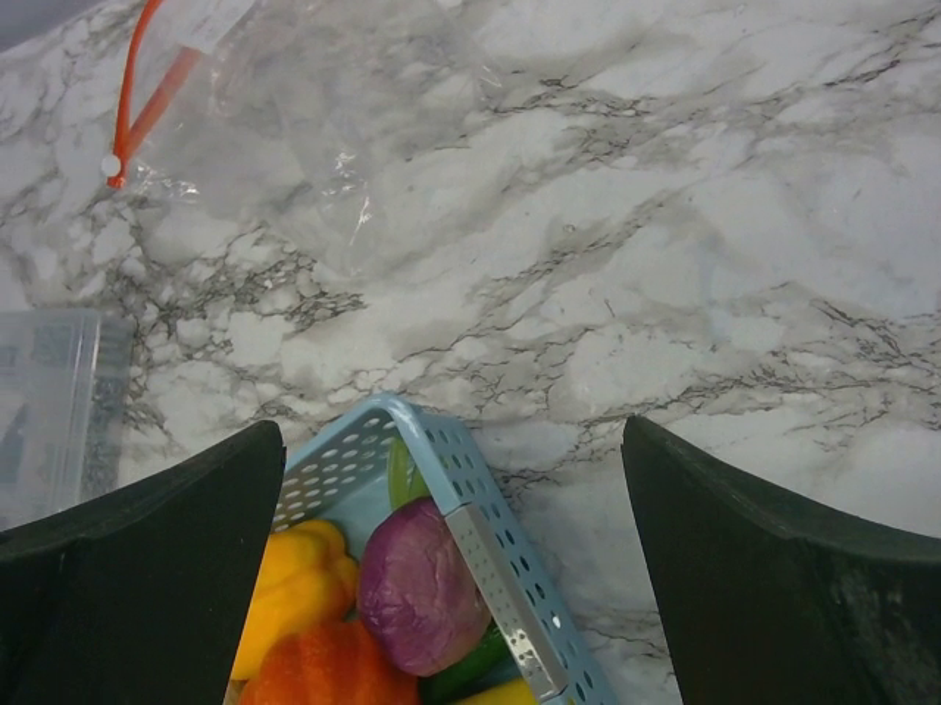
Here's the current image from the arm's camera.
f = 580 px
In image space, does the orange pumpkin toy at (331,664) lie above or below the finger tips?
Below.
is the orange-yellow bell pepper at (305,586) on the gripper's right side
No.
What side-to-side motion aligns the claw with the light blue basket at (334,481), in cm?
Left: 7.3 centimeters.
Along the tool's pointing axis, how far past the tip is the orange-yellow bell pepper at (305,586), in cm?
About 2.3 centimeters.
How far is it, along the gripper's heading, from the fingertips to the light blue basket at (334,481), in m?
About 0.077 meters.
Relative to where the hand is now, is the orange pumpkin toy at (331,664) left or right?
Left.
